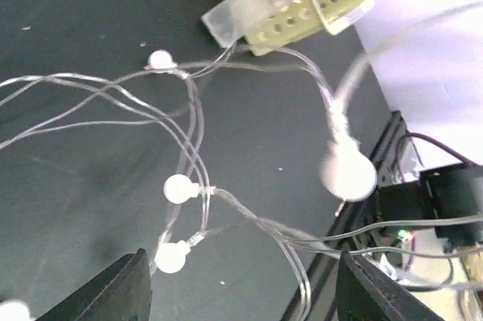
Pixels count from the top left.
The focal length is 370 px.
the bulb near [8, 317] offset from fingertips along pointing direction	1.5 inches.
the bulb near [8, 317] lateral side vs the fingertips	Left.
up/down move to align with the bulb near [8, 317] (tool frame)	2.6 inches down.
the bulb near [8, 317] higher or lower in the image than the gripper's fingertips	Lower.
